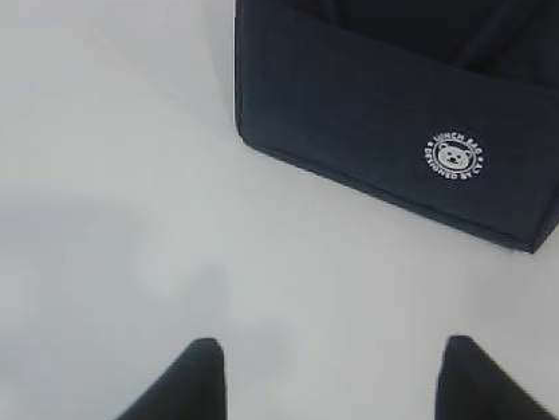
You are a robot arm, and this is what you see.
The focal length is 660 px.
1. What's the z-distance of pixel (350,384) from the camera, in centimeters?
36.0 cm
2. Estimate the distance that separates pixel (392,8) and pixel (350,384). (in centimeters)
20.2 cm
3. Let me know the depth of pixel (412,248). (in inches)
16.3 in
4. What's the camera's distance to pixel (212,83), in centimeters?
50.1 cm
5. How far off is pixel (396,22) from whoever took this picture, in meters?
0.342 m
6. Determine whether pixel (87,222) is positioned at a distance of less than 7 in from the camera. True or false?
false
